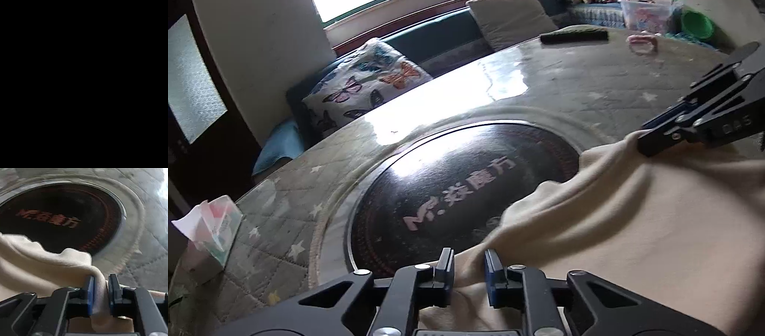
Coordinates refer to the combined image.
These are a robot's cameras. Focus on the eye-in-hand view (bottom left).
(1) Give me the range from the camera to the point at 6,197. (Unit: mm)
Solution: 363
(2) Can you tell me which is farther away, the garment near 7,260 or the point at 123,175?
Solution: point at 123,175
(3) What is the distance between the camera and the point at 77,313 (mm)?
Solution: 93
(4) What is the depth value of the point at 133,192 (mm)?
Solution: 321
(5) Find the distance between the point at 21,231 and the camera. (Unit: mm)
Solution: 277
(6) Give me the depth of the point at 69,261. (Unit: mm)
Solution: 175
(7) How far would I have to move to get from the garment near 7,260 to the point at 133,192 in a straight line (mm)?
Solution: 232
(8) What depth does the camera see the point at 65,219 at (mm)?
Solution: 286
